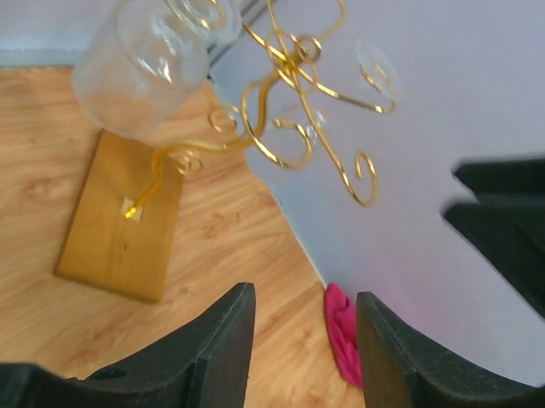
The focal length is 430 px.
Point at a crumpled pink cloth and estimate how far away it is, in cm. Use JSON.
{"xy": [342, 338], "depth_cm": 73.6}
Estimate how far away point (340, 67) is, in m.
0.699
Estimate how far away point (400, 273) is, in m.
0.781
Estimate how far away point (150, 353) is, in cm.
8.7
